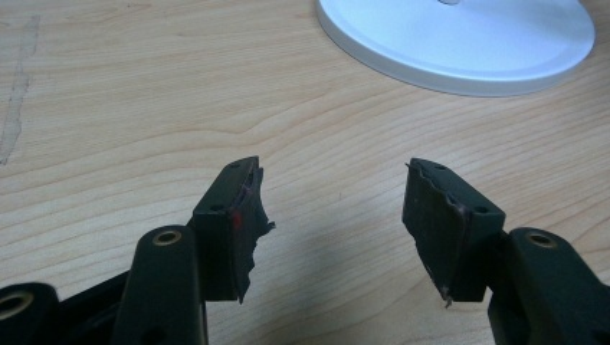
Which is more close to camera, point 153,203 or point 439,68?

point 153,203

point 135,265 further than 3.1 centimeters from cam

yes

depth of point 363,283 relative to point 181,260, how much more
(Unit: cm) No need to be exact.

7

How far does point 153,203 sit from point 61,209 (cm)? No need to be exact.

4

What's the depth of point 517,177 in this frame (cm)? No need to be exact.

16

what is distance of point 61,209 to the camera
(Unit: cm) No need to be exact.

15

